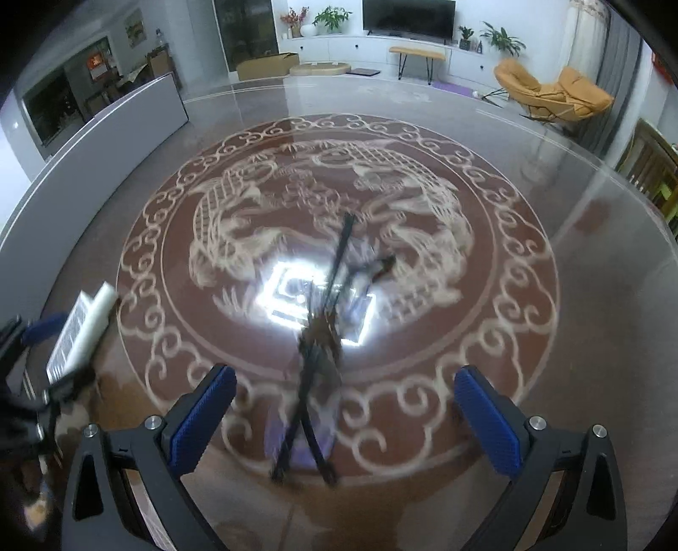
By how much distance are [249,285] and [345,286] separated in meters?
0.048

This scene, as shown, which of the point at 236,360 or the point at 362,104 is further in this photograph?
the point at 362,104

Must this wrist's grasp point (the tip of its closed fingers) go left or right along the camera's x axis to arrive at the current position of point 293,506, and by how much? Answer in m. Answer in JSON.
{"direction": "left", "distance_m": 0.021}

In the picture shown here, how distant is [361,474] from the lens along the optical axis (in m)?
0.082

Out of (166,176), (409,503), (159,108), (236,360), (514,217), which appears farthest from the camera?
(159,108)

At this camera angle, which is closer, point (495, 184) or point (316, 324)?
point (316, 324)

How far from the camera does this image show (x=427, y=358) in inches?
4.12

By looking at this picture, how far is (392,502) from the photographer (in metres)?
0.076

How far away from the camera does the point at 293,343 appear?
0.110 m

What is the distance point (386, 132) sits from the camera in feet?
0.652

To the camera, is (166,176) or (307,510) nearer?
(307,510)

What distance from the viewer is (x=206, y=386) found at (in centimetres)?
8.3

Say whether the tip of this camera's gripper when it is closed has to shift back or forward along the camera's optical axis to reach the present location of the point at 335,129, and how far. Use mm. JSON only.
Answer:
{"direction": "forward", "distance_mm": 74}

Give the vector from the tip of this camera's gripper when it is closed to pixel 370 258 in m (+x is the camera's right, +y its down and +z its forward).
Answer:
(0.013, -0.052, 0.001)

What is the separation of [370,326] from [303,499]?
3.14 inches

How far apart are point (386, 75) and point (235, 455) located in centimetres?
289.4

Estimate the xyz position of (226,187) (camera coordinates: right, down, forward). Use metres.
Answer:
(-0.086, -0.076, 0.168)

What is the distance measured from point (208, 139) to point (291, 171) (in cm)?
14.0

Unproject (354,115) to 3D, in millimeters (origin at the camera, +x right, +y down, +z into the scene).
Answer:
(11, -177, 220)

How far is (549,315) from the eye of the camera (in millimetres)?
110

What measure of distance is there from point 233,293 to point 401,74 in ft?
9.120

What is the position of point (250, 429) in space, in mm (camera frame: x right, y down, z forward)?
(-38, 58, 92)

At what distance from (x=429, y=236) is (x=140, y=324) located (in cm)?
17.3

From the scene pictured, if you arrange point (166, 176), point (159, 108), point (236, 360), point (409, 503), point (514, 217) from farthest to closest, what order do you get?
1. point (159, 108)
2. point (166, 176)
3. point (514, 217)
4. point (236, 360)
5. point (409, 503)

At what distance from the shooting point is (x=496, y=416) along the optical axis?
2.62 inches

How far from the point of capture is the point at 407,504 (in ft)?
0.244

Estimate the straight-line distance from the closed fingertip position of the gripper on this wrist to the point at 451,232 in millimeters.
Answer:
92
